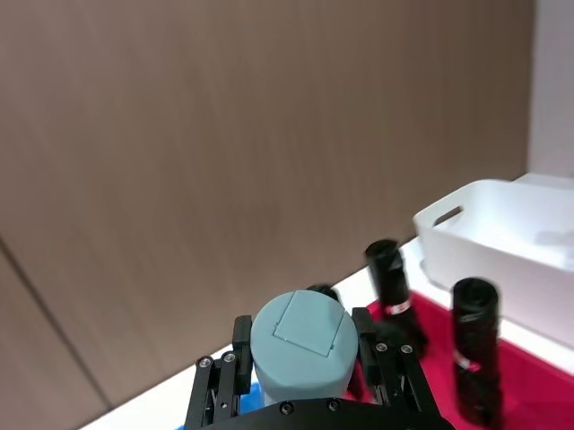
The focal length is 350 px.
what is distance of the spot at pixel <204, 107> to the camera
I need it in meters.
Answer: approx. 0.456 meters
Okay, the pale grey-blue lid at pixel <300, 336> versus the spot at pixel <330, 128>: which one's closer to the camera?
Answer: the pale grey-blue lid at pixel <300, 336>
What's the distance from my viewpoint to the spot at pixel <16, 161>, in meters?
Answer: approx. 0.373 meters
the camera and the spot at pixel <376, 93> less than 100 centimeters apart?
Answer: yep
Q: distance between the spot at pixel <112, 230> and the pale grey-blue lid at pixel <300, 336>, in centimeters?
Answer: approx. 35.5 centimeters
